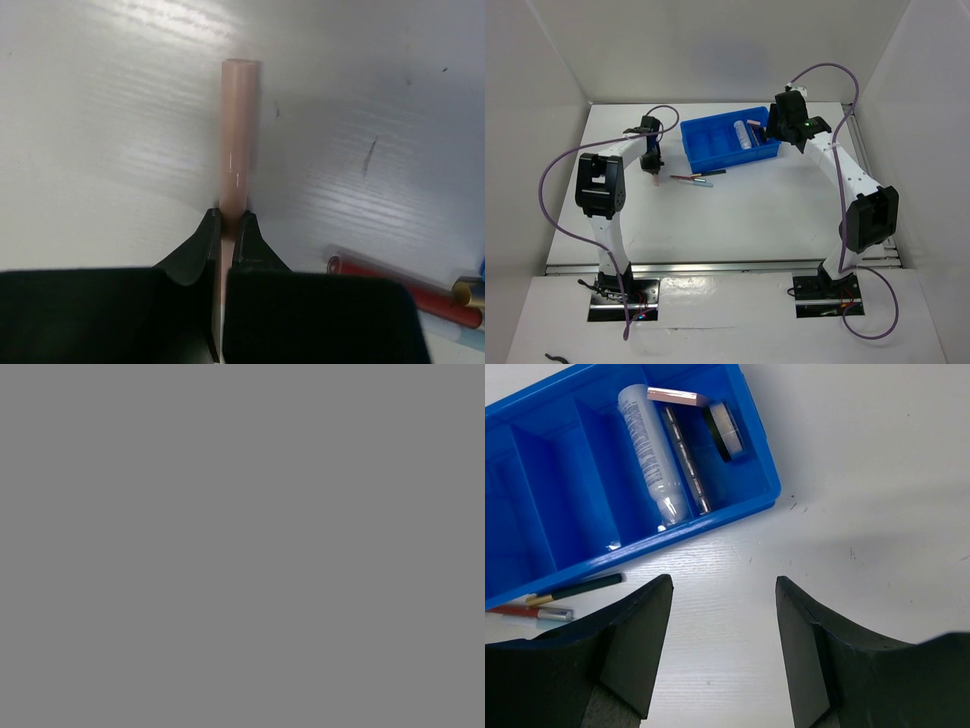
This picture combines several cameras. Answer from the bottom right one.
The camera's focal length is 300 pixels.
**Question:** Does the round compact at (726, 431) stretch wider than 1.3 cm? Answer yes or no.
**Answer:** Yes

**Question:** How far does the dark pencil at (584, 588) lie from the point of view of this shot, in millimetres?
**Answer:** 373 mm

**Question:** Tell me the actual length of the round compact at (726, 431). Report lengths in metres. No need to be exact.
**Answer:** 0.06 m

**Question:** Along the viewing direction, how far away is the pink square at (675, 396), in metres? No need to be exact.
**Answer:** 0.29 m

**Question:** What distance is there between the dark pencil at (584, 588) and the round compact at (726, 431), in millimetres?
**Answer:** 259 mm

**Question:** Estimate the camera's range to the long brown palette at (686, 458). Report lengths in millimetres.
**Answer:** 309 mm

